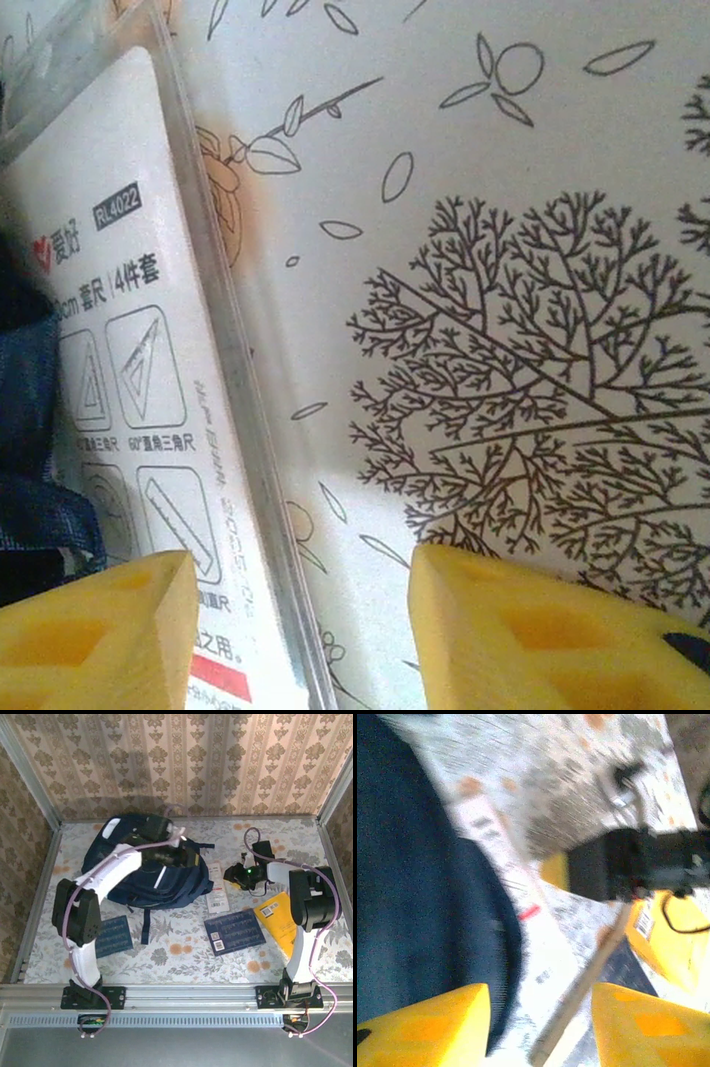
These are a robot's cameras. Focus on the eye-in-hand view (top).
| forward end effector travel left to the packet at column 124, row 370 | 5.1 centimetres |
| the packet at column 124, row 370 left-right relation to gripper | Left |
